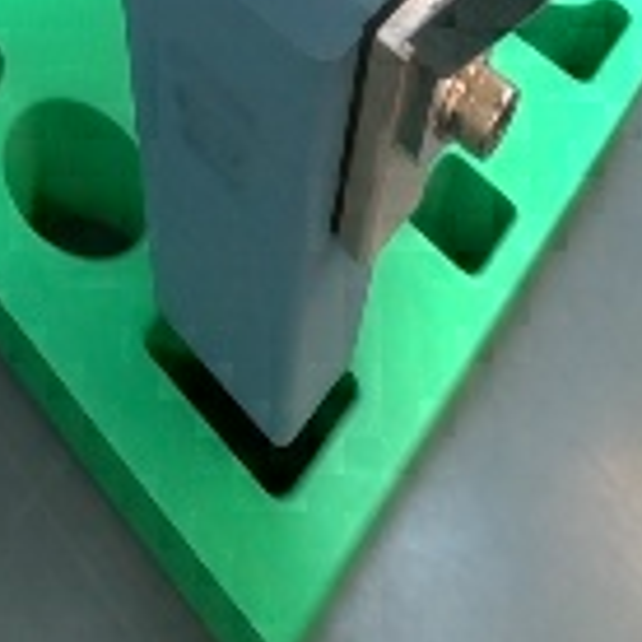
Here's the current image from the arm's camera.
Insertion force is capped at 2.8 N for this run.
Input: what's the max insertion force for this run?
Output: The insertion force is capped at 2.8 N.
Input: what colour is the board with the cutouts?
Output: bright green
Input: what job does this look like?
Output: fitting a peg into a matching hole
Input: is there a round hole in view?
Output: Yes, there's a round hole on the left.
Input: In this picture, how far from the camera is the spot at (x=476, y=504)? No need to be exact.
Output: 24 centimeters
